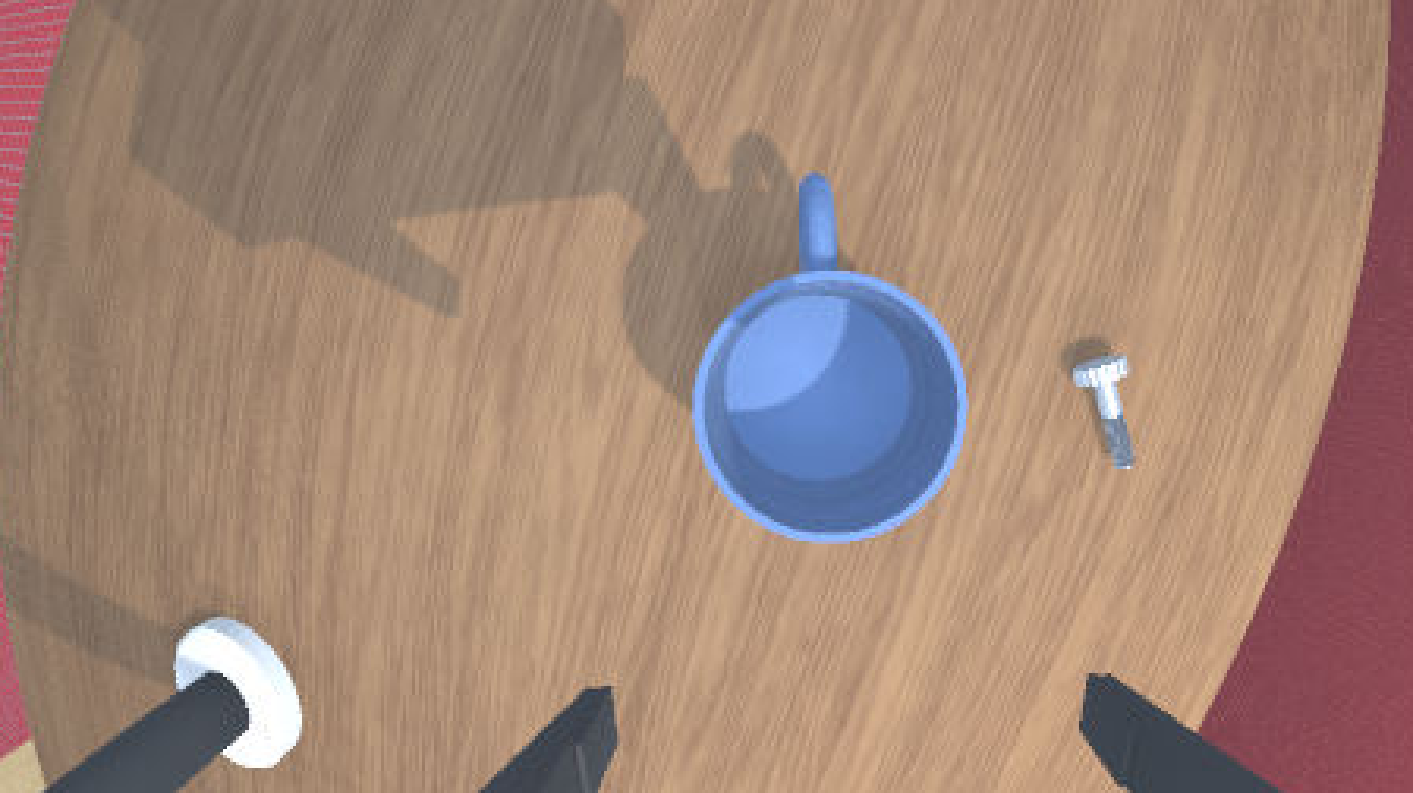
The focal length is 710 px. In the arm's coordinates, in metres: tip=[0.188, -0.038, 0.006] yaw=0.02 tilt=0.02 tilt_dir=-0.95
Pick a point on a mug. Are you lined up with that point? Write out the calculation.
Mug: at (829, 398)
Where the gripper would land: (822, 542)
Gap right in the picture ≈ 0.007 m
Gap up in the picture ≈ 0.037 m
Picture right, in the arm's axes = (cos(yaw), sin(yaw)) = (cos(0.02), sin(0.02)) = (1.000, 0.020)
Picture up, in the arm's axes = (-sin(yaw), cos(yaw)) = (-0.020, 1.000)
Move = gap right × picture right + gap up × picture up = 0.007 × (1.000, 0.020) + 0.037 × (-0.020, 1.000) = (0.006, 0.037) m
Target = tip + move = (0.188, -0.038) + (0.006, 0.037) = (0.194, -0.001) m
Distance to move = √(0.006² + 0.037²) = 0.037 m
Lined up (within 0.02 m)? 0.037 ≥ 0.02, so no
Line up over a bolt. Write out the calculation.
Bolt: at (1109, 404)
Where the gripper would land: (822, 542)
Gap right in the picture ≈ 0.124 m
Gap up in the picture ≈ 0.037 m
Picture right, in the arm's axes = (cos(yaw), sin(yaw)) = (cos(0.02), sin(0.02)) = (1.000, 0.020)
Picture up, in the arm's axes = (-sin(yaw), cos(yaw)) = (-0.020, 1.000)
Move = gap right × picture right + gap up × picture up = 0.124 × (1.000, 0.020) + 0.037 × (-0.020, 1.000) = (0.123, 0.039) m
Target = tip + move = (0.188, -0.038) + (0.123, 0.039) = (0.311, 0.001) m
Distance to move = √(0.123² + 0.039²) = 0.129 m
Lined up already (within 0.02 m)? 0.129 ≥ 0.02, so no
